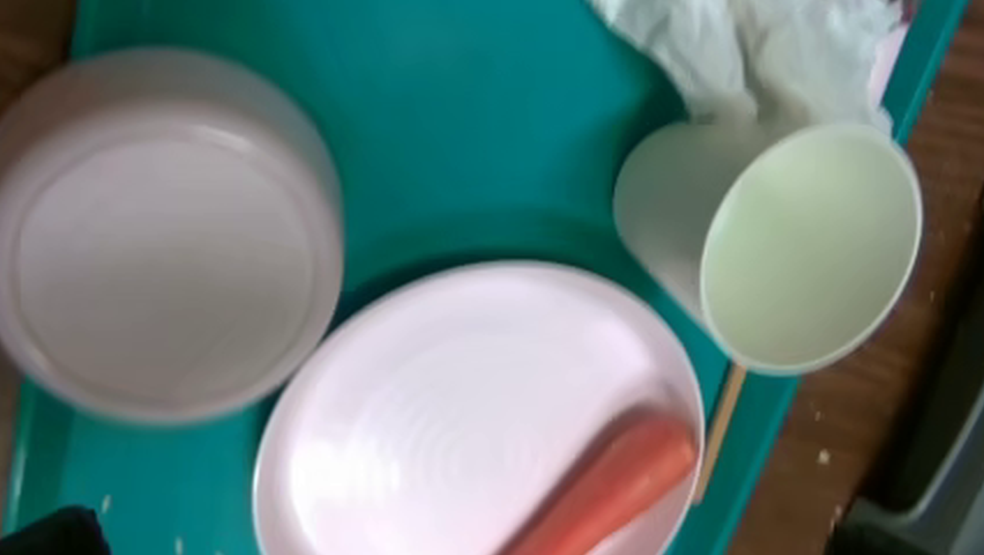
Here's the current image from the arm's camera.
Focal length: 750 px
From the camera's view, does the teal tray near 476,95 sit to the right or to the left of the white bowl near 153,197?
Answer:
Right
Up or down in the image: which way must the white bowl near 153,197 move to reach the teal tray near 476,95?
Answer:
Up
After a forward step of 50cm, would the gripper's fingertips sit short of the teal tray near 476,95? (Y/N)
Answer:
N
